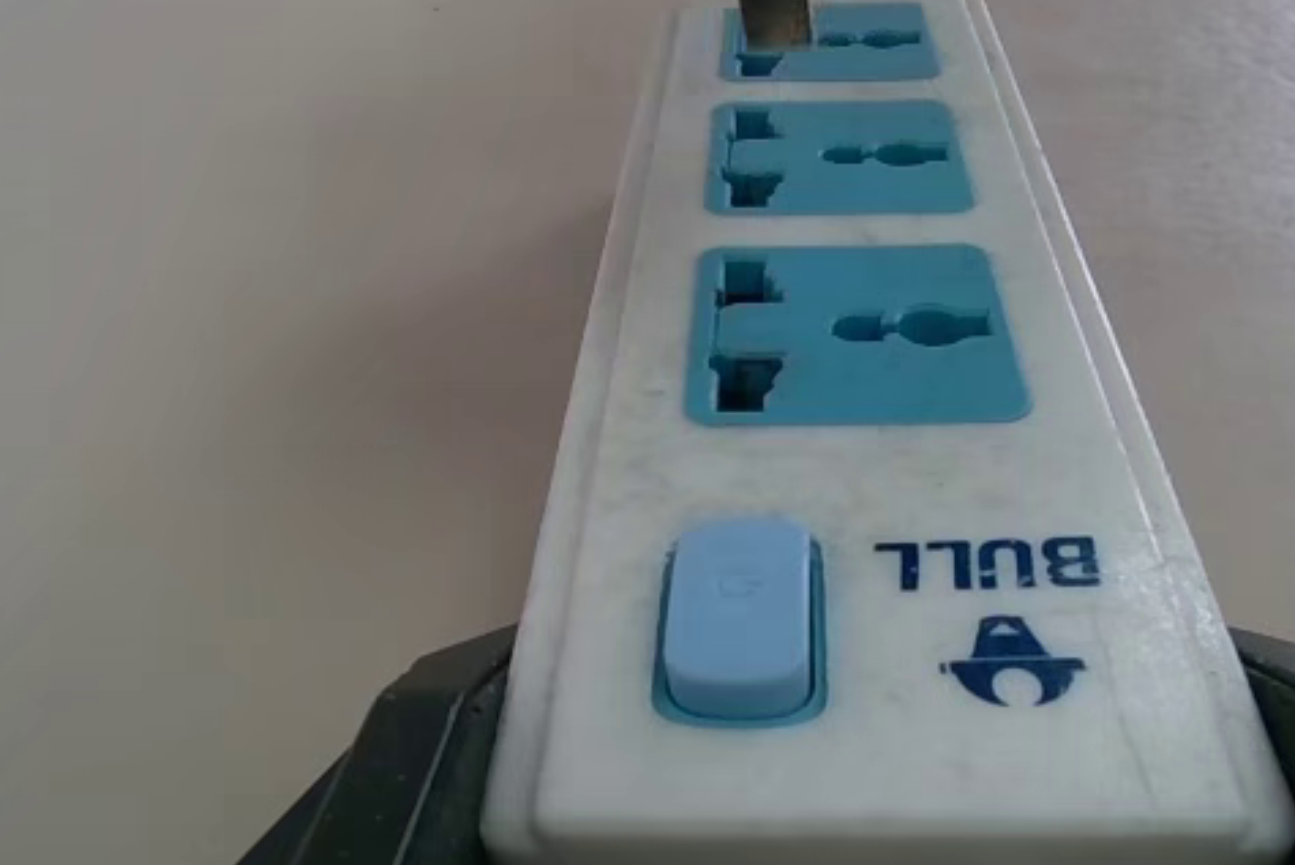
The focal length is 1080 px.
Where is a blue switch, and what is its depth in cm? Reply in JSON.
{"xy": [737, 618], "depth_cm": 8.2}
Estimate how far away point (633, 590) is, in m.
0.09
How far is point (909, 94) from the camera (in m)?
0.15
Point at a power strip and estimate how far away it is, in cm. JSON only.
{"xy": [884, 724], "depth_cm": 7.8}
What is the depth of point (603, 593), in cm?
8.8
